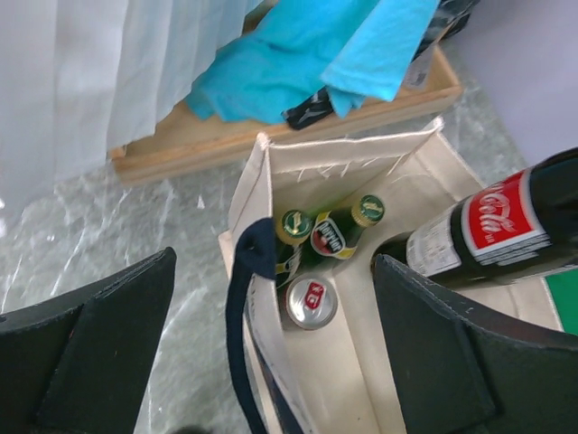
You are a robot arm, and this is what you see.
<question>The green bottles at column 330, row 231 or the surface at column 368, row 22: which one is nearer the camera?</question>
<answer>The surface at column 368, row 22</answer>
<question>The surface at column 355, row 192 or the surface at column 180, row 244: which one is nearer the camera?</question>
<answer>The surface at column 355, row 192</answer>
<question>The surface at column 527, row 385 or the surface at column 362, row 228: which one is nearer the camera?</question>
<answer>The surface at column 527, row 385</answer>
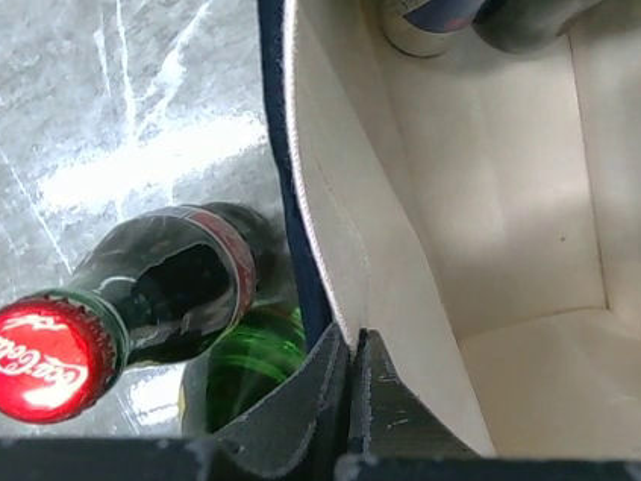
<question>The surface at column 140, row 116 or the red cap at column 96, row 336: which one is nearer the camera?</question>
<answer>The red cap at column 96, row 336</answer>
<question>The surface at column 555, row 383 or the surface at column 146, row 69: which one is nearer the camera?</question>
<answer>The surface at column 555, row 383</answer>
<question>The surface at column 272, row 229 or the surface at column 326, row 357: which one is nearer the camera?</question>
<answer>The surface at column 326, row 357</answer>
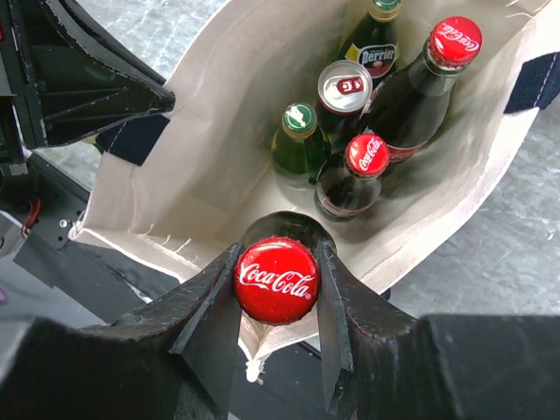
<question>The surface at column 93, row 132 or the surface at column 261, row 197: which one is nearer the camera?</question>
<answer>The surface at column 93, row 132</answer>
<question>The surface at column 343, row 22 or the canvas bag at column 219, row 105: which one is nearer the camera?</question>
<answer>The canvas bag at column 219, row 105</answer>
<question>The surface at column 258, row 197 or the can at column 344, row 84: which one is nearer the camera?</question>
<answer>The can at column 344, row 84</answer>
